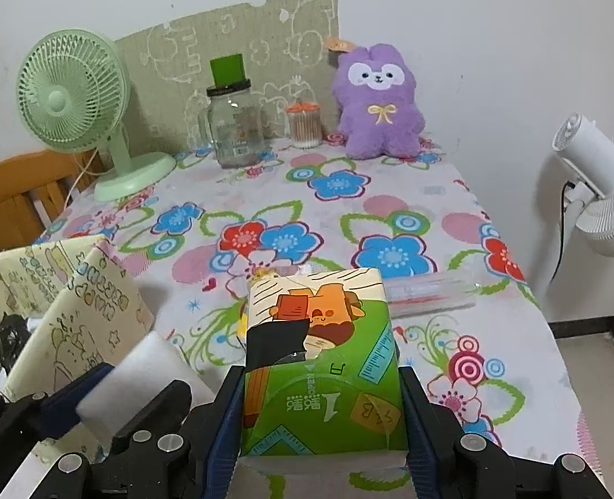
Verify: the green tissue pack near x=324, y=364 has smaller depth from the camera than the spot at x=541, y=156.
Yes.
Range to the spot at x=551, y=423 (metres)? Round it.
About 0.17m.
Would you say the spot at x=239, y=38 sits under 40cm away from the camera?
No.
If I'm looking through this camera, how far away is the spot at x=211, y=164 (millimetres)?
Roughly 605mm.
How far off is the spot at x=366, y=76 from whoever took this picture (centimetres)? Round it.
It's roughly 51cm from the lens.
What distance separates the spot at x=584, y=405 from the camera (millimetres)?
That's 785mm.
